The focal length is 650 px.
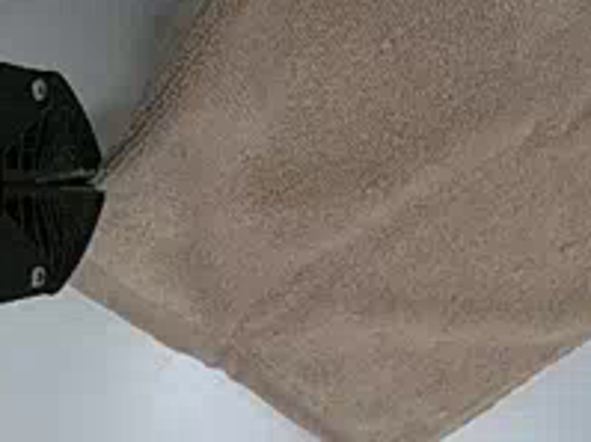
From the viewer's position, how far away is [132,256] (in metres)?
0.276

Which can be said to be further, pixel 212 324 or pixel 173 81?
pixel 212 324

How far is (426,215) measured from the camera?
0.309 m

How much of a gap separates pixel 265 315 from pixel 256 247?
0.042 meters

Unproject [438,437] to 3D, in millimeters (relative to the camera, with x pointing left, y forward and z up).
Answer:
(-90, 413, -137)

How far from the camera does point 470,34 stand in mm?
261

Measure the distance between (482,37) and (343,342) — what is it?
16.8cm

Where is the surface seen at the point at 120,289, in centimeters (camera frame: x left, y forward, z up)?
(7.6, 28.4, -2.9)

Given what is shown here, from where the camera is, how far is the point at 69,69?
0.231 meters

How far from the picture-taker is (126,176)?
256 mm

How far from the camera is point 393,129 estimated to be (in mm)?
274

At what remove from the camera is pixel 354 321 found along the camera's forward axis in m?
0.328

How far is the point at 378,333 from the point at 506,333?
8.3 cm

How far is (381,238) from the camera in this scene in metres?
0.309

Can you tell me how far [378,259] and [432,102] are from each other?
8.3cm

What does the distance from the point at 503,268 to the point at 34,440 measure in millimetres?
252

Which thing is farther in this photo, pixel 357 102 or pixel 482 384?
pixel 482 384

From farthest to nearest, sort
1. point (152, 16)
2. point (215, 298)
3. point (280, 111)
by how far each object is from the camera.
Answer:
point (215, 298) → point (280, 111) → point (152, 16)

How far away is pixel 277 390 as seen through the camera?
0.348m

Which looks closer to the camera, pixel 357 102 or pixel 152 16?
pixel 152 16

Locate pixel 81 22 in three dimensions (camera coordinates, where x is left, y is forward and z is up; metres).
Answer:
(0.075, 0.223, 0.070)

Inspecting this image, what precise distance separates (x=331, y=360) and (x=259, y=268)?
0.266 feet

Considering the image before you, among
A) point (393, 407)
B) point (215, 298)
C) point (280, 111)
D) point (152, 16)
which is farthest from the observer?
point (393, 407)
